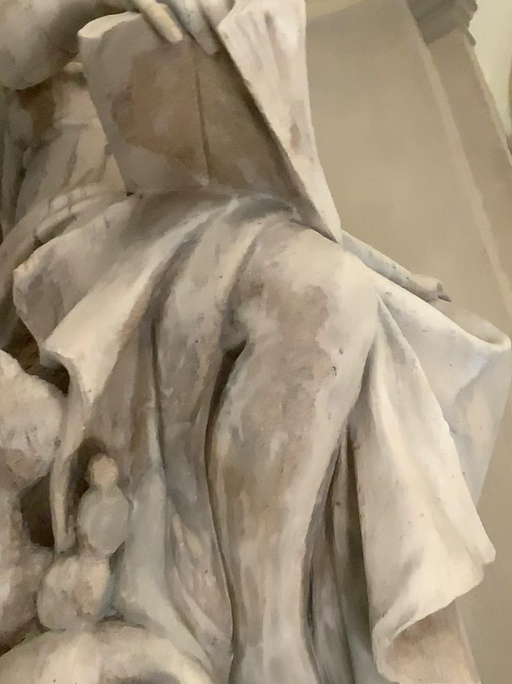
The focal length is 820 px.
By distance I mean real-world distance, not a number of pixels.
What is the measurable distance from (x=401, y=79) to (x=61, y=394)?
3.09 meters

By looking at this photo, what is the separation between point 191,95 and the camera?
5.26 ft

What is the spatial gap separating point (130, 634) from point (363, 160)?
9.46 feet

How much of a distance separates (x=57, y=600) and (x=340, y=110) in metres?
3.11

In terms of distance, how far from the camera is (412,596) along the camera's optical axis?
132 cm

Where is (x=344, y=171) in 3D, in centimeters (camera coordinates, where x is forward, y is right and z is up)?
(389, 42, 80)

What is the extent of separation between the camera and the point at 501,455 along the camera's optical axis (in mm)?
3096

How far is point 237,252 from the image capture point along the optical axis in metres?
1.49

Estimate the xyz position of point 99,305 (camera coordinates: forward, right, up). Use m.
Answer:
(1.45, -0.28, 0.06)

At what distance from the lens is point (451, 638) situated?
148 cm

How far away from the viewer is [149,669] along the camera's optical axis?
1420mm

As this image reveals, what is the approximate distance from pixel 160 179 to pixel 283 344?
0.52 meters

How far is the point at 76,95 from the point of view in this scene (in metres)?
2.26

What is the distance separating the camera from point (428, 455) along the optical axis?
59.9 inches

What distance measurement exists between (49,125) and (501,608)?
7.23 feet

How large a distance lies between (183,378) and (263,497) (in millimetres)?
261

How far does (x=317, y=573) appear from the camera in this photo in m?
1.66

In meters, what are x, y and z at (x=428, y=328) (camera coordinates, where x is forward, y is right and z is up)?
(1.67, 0.35, 0.03)
